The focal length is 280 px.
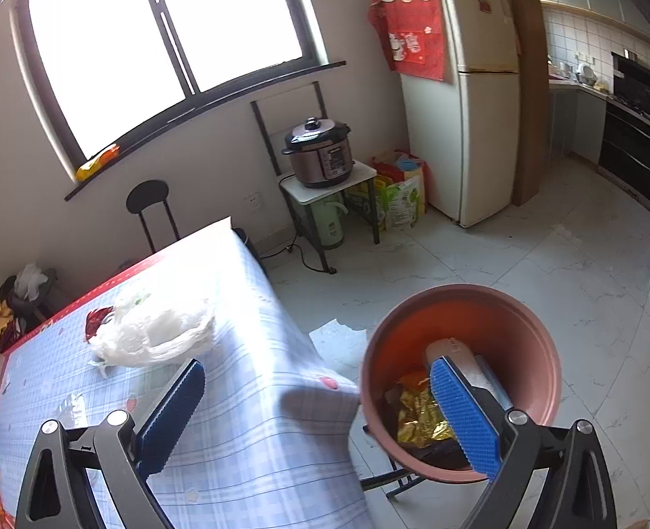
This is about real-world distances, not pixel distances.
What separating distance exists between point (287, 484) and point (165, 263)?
19.99 inches

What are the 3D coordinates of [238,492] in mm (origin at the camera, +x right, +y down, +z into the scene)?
(-82, 219, 194)

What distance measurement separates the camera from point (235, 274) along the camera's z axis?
0.428 meters

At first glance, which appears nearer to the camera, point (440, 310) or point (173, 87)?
point (440, 310)

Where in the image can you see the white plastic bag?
(158, 331)

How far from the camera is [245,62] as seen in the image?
45.49 inches

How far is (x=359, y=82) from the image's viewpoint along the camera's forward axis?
51.62 inches

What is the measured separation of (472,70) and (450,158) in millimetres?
492

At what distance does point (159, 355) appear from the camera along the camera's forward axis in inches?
9.63

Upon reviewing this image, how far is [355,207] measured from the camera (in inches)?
62.21

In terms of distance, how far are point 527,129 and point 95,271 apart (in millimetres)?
2563

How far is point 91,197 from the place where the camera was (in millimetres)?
997

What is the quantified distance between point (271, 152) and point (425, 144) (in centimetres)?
83.4

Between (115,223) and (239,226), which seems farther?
(239,226)

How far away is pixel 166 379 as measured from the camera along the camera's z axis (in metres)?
0.323

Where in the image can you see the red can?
[97, 319]

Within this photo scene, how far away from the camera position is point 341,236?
1.563 m

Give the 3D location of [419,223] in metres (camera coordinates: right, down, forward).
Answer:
(0.551, -0.244, 1.562)
